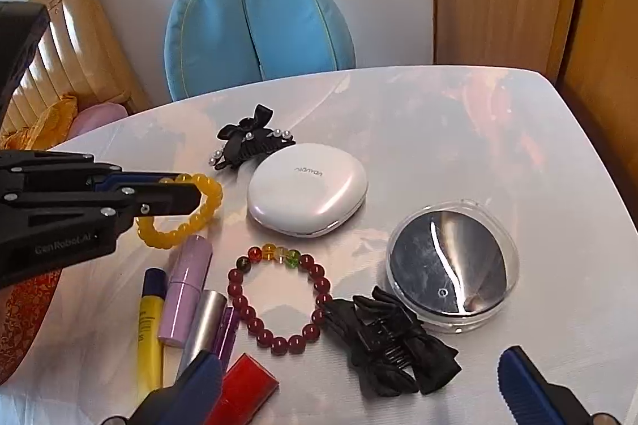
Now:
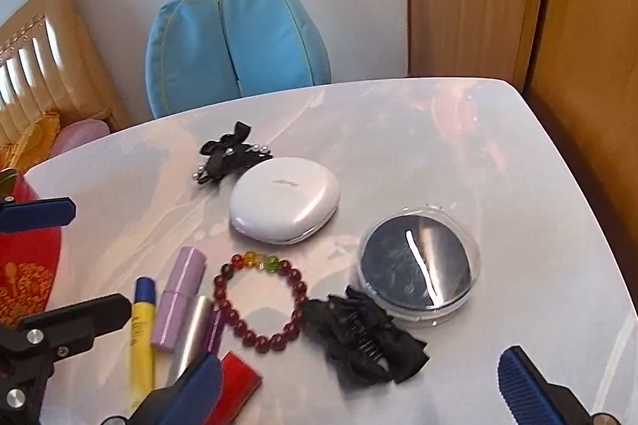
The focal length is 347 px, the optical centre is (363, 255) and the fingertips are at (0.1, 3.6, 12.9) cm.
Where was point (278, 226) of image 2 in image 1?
[300, 217]
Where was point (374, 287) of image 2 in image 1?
[403, 288]
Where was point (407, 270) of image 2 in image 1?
[441, 272]
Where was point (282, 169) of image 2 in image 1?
[306, 156]
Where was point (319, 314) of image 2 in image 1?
[343, 317]
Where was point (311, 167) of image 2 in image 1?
[337, 155]
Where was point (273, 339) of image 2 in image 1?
[291, 341]
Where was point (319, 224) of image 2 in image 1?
[344, 217]
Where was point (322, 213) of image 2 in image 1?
[348, 205]
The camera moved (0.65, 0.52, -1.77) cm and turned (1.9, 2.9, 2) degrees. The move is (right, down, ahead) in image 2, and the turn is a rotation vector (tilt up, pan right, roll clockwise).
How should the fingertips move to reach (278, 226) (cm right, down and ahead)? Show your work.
In image 1: (300, 217)
Lens distortion: small
Corrected for the turn = (300, 217) rotated by (-1.9, -2.9, -2) degrees = (281, 231)
Shift in y = 231 − 226 = 5 px, too small to triangulate
Depth by eye ≈ 22.9 cm
Right of the camera = (x − centre x) × depth / focal length = (278 − 363) × 22.9 / 347 = -5.6 cm
Down from the camera = (y − centre y) × depth / focal length = (226 − 255) × 22.9 / 347 = -1.9 cm
Offset = (right, down, depth) − fingertips = (-5.6, -1.9, 22.9) − (0.1, 3.6, 12.9) = (-5.7, -5.5, 10.0) cm
Between the fingers? no
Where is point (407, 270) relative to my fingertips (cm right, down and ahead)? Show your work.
In image 1: (441, 272)
Lens distortion: small
Corrected for the turn = (441, 272) rotated by (-1.9, -2.9, -2) degrees = (424, 281)
Shift in x = 424 − 407 = 17 px
Pixels from centre = 424 − 363 = 61 px
Depth = (focal length × move right − pixels from centre × move ahead) / shift = (347 × 0.65 − 61 × (-1.77)) / 17 = (225.55 − (-107.97)) / 17 = 333.52 / 17 = 19.6 cm
Right of the camera = (x − centre x) × depth / focal length = (407 − 363) × 19.6 / 347 = 2.5 cm
Down from the camera = (y − centre y) × depth / focal length = (270 − 255) × 19.6 / 347 = 0.8 cm
Offset = (right, down, depth) − fingertips = (2.5, 0.8, 19.6) − (0.1, 3.6, 12.9) = (2.4, -2.8, 6.7) cm
Between the fingers? no
